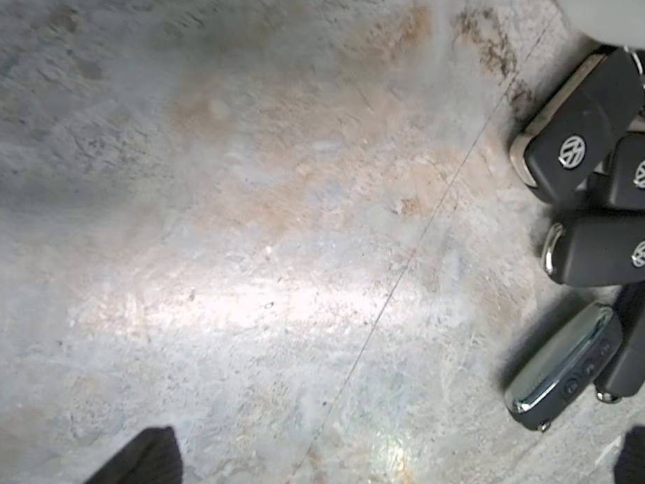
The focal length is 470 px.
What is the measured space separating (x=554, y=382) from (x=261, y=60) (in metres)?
0.18

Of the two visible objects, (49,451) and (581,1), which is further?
(49,451)

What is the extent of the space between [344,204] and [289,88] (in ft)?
0.14

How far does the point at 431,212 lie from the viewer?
0.18m

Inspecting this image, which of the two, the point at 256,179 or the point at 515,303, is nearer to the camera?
the point at 256,179

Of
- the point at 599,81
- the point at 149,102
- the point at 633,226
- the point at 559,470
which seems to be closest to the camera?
the point at 149,102

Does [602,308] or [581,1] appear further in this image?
[602,308]

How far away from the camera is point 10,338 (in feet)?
0.51

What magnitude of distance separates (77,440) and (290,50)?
0.14 meters

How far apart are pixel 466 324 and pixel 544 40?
0.386ft

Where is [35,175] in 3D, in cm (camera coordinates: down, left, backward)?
(-1.8, 7.7, -14.1)

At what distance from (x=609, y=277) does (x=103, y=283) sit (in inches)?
8.04

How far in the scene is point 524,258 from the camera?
205 millimetres

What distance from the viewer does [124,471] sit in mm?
91

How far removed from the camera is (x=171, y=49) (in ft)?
0.45

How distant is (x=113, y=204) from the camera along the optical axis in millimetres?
149

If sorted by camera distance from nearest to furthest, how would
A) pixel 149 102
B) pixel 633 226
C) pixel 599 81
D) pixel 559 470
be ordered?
pixel 149 102
pixel 599 81
pixel 633 226
pixel 559 470

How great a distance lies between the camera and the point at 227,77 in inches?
5.67

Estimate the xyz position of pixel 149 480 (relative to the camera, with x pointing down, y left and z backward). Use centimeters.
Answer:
(3.9, 3.0, -9.6)

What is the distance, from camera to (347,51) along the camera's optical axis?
0.493 ft

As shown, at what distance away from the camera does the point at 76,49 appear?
0.434ft

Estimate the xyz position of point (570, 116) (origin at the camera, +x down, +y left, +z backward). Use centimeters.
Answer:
(-4.6, -9.7, -16.6)

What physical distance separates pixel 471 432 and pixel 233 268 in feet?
0.47
